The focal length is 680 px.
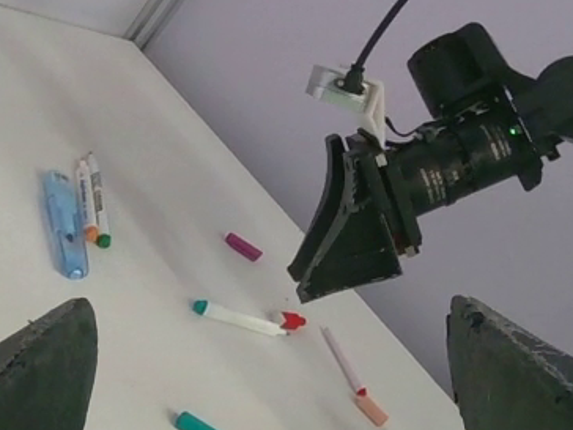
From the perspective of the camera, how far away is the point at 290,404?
22.16 inches

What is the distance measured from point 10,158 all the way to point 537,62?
1.951 ft

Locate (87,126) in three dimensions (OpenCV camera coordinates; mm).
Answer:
(-200, -88, 679)

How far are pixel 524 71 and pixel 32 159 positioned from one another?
566 mm

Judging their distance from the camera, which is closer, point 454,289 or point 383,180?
point 383,180

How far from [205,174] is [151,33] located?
1.050 ft

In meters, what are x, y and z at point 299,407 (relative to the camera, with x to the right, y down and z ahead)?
(0.011, 0.162, 0.567)

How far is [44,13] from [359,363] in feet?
1.870

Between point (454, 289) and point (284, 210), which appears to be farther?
point (284, 210)

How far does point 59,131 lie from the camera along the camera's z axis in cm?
63.3

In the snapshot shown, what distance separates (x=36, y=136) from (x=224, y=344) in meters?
0.249

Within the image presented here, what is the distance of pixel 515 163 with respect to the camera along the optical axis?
510 millimetres

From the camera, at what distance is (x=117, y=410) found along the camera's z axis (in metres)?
0.424

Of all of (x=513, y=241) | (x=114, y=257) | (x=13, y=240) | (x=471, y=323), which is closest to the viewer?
(x=471, y=323)

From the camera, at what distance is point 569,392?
0.091 meters

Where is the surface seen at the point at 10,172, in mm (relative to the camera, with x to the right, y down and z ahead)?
(-220, -34, 534)

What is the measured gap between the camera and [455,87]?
20.20 inches

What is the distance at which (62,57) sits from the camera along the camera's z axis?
0.752 metres

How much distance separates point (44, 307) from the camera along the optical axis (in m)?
0.447

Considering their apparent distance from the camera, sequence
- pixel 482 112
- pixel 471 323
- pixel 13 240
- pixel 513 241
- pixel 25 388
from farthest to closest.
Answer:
1. pixel 513 241
2. pixel 482 112
3. pixel 13 240
4. pixel 471 323
5. pixel 25 388

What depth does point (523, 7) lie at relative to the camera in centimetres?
80.6

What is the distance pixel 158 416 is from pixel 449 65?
0.332 metres

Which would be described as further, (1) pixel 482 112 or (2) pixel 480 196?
(2) pixel 480 196
